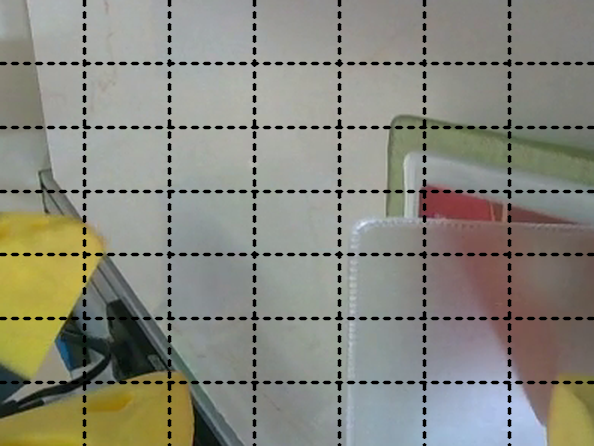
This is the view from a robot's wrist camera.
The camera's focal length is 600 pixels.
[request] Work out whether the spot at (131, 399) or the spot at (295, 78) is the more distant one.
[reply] The spot at (295, 78) is more distant.
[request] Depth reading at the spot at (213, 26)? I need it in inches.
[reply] Estimated at 9.3 inches.
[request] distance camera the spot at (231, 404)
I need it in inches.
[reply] Roughly 12.8 inches.
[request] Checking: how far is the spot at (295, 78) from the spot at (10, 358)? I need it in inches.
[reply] It comes to 5.3 inches.
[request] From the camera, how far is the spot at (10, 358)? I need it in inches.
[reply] Estimated at 8.5 inches.
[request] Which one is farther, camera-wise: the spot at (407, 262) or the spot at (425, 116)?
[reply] The spot at (425, 116) is farther.
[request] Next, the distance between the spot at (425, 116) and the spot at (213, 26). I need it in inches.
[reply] Looks like 4.7 inches.
